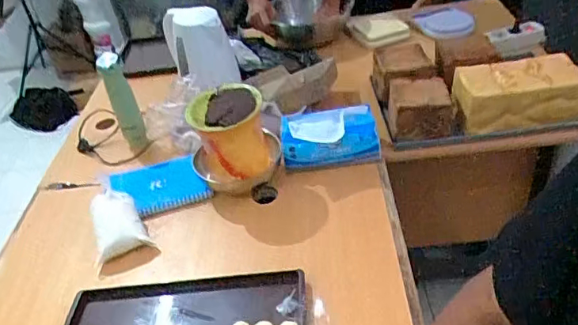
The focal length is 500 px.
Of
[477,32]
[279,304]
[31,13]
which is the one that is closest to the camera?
[279,304]

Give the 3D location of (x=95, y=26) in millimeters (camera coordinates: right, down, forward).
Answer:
(-949, -668, 2482)

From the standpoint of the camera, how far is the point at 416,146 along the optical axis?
993 mm

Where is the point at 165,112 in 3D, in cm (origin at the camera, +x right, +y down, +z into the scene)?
(-24.7, -10.0, 101.5)

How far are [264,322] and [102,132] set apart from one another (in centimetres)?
67.9

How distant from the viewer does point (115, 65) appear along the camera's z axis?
38.86 inches

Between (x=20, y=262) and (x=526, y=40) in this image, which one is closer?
(x=20, y=262)

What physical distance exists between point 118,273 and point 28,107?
7.078ft

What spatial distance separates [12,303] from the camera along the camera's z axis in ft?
2.753

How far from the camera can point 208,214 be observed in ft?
3.011

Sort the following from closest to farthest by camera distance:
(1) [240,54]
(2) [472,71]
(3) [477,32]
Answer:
1. (2) [472,71]
2. (1) [240,54]
3. (3) [477,32]

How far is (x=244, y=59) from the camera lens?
3.997 feet

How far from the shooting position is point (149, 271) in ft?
2.780

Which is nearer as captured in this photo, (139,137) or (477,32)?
(139,137)

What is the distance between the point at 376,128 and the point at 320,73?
287 mm

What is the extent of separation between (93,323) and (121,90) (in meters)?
0.481

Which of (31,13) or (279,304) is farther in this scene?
(31,13)

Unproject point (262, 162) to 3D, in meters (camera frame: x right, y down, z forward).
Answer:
(-0.050, 0.000, 0.943)

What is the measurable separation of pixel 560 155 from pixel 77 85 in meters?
2.215

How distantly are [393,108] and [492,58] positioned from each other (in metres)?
0.410

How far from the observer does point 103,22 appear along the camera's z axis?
8.108 ft

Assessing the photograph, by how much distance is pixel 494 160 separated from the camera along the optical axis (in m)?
1.031

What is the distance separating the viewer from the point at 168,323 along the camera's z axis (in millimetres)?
746
